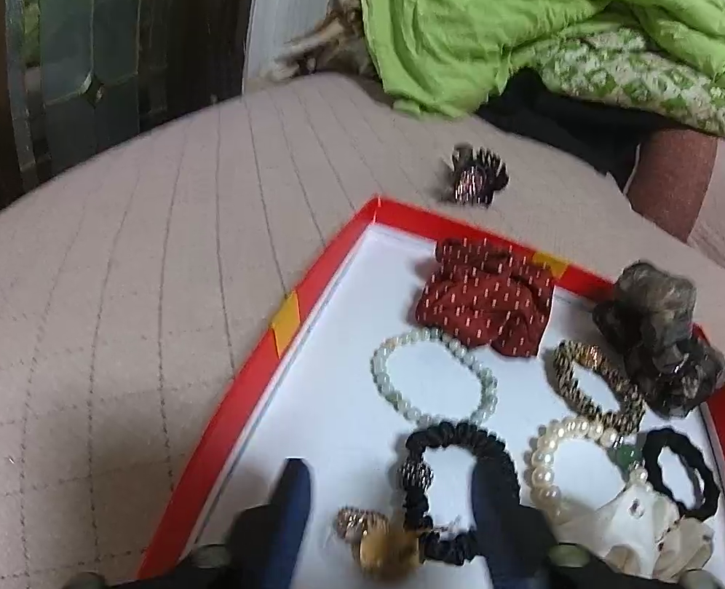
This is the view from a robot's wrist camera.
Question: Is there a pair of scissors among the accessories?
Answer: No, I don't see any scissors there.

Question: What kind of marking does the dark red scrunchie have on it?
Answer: Small pale dashes

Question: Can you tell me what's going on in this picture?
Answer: A gripper is held over a shallow box of hair ties and bracelets resting on a padded, stitched surface, with a dark hair clip and bright green fabric beyond it.

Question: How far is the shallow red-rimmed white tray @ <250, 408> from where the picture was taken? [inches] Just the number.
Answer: 7

